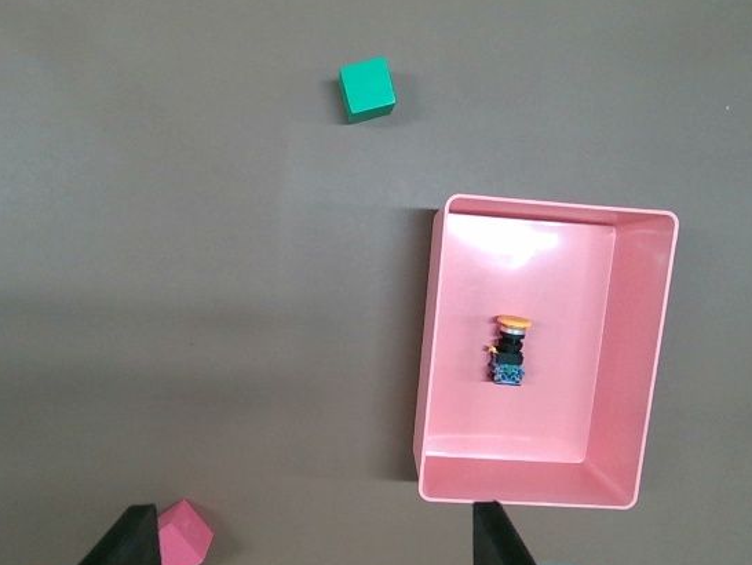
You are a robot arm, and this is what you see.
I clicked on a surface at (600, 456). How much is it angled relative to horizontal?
About 80 degrees
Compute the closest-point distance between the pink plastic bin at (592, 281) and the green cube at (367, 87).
About 12 centimeters
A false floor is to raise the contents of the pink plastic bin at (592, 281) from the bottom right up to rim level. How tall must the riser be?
About 8 centimeters
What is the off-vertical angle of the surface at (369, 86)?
About 87 degrees
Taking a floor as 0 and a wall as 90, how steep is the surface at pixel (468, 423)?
About 0 degrees
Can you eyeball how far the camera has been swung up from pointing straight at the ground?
About 6 degrees
